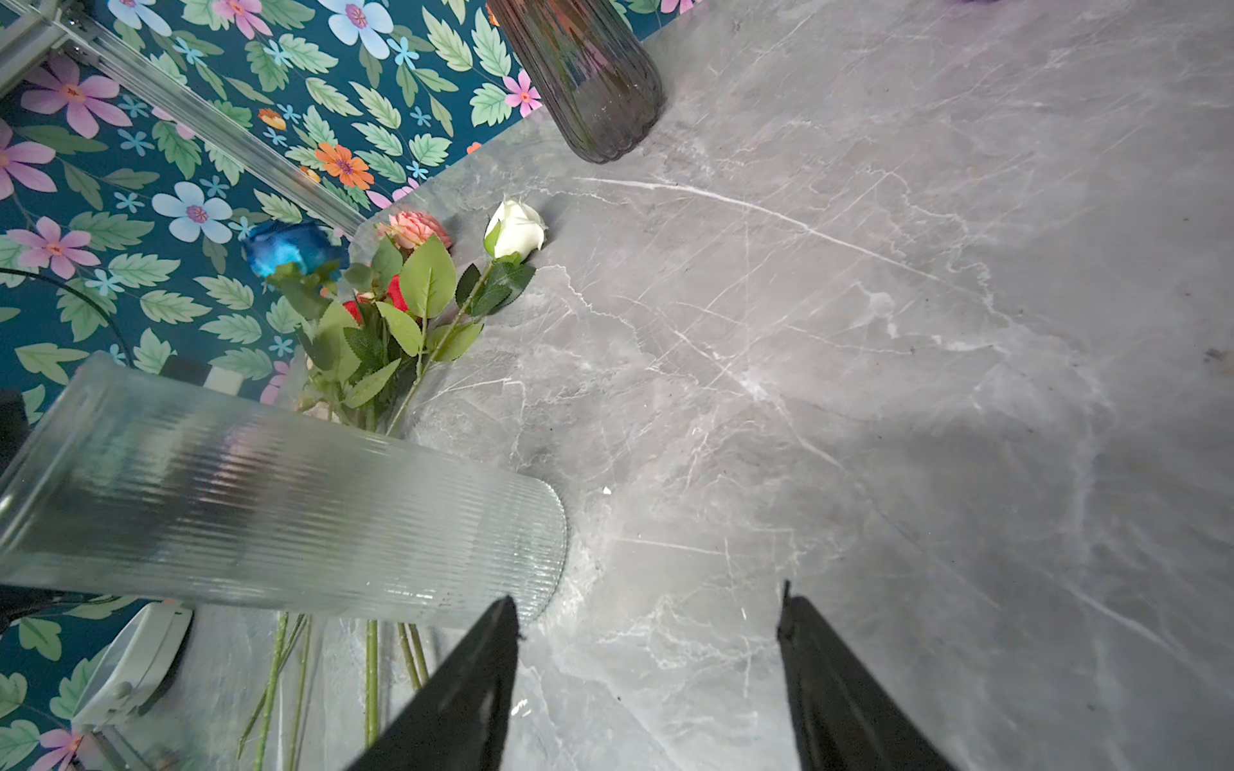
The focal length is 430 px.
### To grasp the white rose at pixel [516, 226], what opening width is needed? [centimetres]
4.9 cm

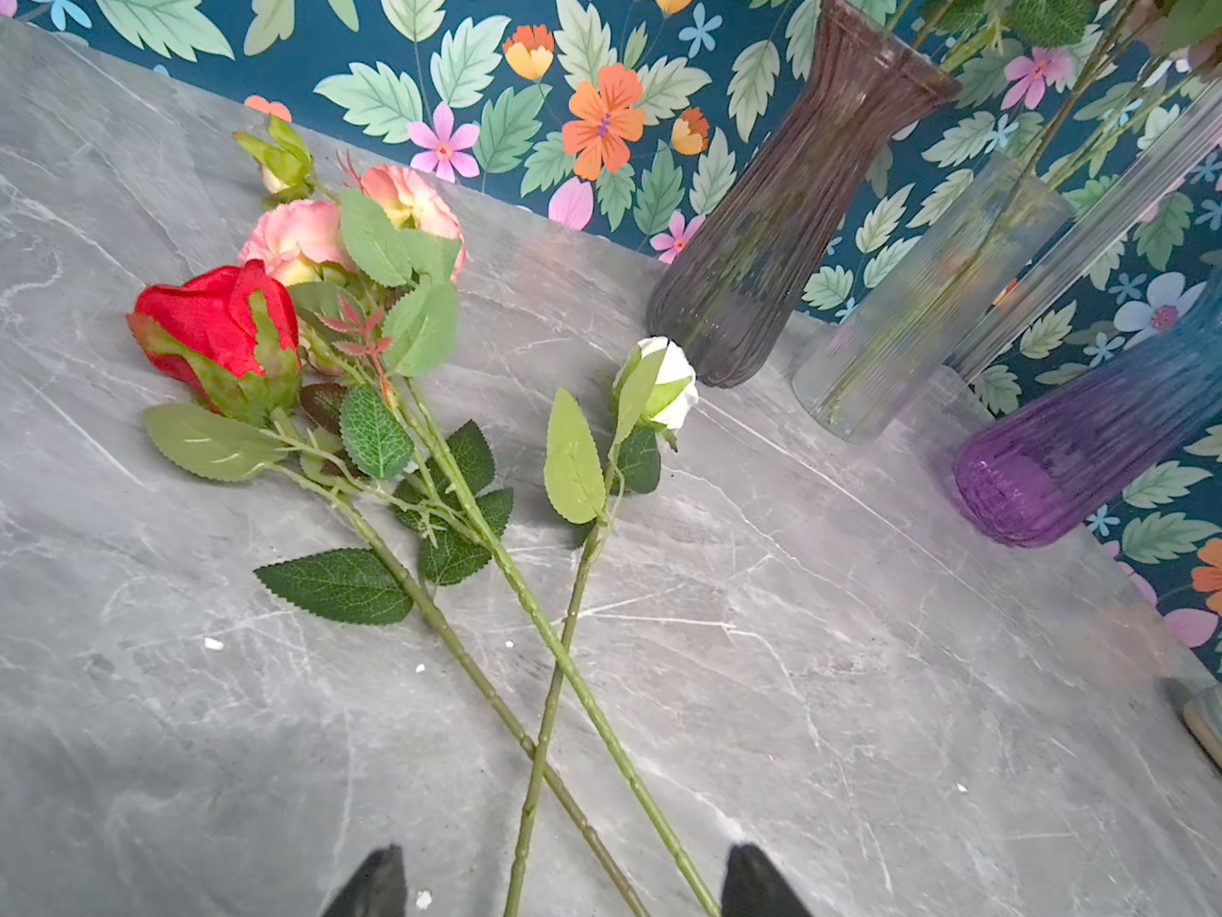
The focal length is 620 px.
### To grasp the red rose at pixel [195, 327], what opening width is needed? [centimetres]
5.6 cm

